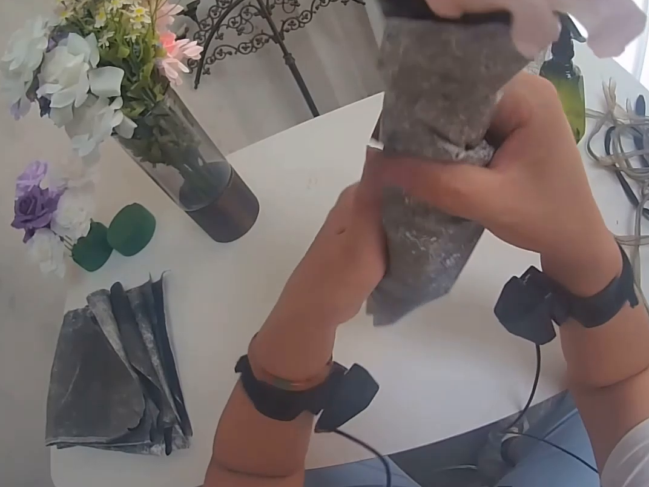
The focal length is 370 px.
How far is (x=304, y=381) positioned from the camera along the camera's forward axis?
24.7cm

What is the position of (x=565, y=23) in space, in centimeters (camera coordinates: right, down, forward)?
(28.2, -24.3, 30.3)

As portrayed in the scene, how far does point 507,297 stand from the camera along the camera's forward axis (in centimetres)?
21.4

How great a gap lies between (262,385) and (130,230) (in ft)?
1.665

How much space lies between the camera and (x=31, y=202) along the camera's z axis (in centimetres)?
45.0

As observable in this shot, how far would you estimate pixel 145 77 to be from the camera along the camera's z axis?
32.8cm

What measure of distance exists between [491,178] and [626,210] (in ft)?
1.304

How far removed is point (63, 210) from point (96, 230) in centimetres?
13.5

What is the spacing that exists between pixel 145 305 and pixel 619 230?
67.0 cm

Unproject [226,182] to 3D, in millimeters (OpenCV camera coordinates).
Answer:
(-137, -85, 504)

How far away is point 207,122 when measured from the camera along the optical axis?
3.690 feet

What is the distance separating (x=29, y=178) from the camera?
0.495 meters

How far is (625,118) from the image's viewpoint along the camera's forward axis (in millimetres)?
398

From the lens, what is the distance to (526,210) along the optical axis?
13.4 cm

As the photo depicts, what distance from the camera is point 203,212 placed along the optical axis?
20.27 inches

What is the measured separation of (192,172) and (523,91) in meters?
0.461

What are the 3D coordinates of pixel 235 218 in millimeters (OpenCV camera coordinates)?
(-129, -35, 528)
